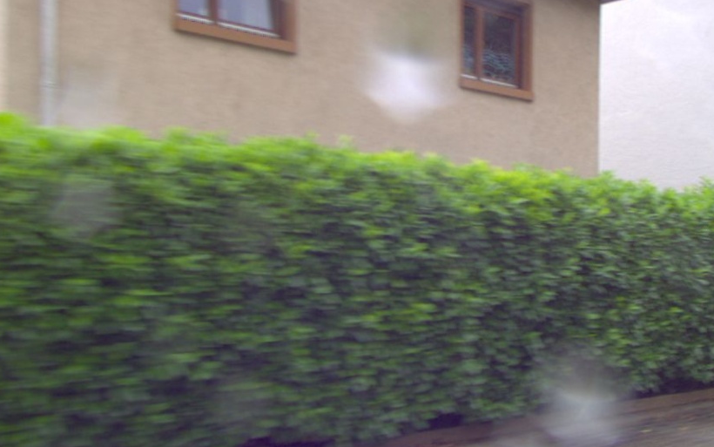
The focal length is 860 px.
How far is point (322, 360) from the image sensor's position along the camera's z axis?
5.71 metres

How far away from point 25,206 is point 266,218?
4.83ft

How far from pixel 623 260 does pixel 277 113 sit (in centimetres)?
511

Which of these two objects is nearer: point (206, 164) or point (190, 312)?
point (190, 312)

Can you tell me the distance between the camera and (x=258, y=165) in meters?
5.64

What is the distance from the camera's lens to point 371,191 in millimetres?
6150

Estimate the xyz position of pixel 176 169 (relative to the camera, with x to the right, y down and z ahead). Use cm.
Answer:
(-110, -31, 529)

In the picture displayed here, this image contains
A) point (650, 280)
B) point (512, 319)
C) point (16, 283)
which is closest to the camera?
point (16, 283)

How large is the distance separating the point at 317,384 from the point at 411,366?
0.74 meters

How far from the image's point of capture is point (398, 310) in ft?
20.2

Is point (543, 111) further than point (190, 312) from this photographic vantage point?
Yes

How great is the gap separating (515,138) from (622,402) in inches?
262

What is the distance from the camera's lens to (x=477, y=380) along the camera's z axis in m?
6.62

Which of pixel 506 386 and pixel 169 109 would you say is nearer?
pixel 506 386

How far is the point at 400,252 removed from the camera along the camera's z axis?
6138mm

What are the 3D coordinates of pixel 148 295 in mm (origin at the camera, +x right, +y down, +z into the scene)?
(-1196, 400, 4958)

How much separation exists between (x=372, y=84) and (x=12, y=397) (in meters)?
8.48

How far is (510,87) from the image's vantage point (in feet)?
46.0

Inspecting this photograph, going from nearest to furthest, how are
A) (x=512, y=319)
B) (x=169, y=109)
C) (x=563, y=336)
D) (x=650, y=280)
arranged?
(x=512, y=319) < (x=563, y=336) < (x=650, y=280) < (x=169, y=109)

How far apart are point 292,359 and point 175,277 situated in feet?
3.13

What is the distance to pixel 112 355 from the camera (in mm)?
4838

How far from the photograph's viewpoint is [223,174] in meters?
5.47

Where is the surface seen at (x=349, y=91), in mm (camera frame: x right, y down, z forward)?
(-102, -1737, 11980)
